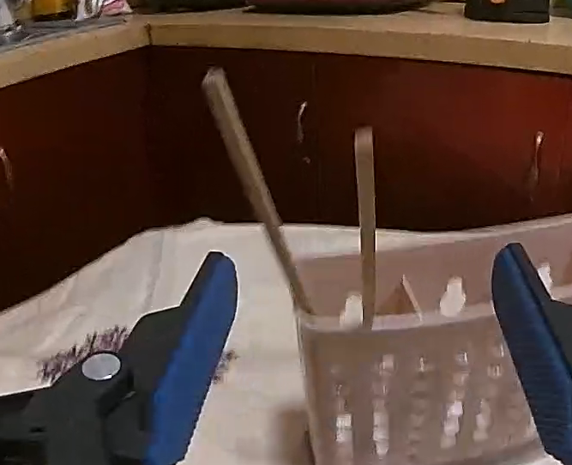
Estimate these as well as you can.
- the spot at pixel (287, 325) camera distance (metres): 0.462
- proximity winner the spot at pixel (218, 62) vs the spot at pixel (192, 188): spot at pixel (218, 62)
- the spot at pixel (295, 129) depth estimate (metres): 0.837
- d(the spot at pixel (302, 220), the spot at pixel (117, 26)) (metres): 0.485
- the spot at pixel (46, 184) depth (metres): 0.787
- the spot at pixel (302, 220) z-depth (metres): 0.907
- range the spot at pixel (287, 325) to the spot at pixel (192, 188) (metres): 0.611
